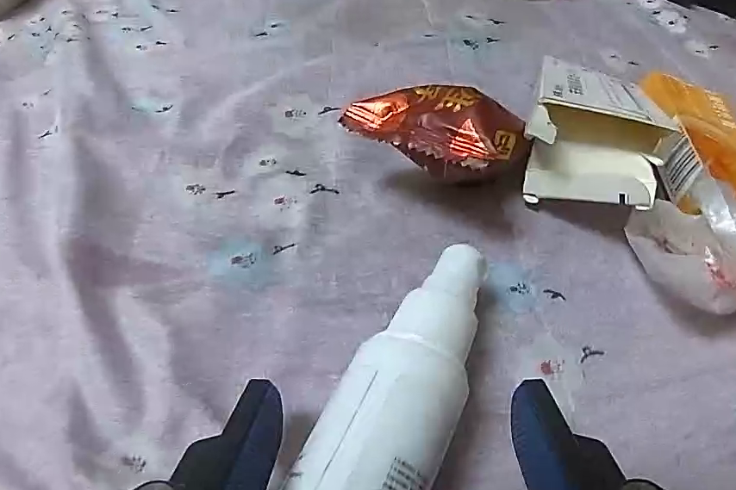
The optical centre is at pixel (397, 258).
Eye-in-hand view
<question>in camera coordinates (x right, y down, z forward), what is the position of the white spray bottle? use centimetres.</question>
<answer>(-0.3, 3.8, 10.4)</answer>
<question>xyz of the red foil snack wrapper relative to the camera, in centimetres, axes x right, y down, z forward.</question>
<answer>(1.5, -3.8, 16.0)</answer>
